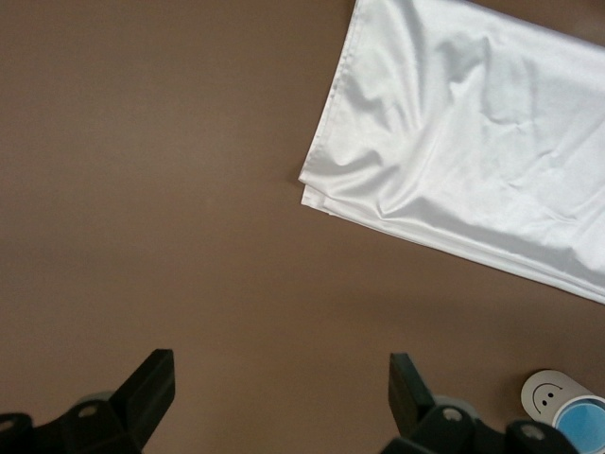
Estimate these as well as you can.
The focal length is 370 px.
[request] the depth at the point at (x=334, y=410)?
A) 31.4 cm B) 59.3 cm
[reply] B
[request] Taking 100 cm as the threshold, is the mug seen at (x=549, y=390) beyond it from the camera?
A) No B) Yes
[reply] A
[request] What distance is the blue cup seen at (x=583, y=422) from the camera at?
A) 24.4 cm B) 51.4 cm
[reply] B
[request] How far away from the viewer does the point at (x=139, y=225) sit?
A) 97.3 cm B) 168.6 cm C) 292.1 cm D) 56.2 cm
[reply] D
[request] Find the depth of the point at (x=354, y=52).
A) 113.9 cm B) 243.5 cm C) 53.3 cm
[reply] C
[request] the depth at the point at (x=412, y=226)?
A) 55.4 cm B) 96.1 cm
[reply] A
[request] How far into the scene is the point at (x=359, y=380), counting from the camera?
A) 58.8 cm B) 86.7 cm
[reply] A
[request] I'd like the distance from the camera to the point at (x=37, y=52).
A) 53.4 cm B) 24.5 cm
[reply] A
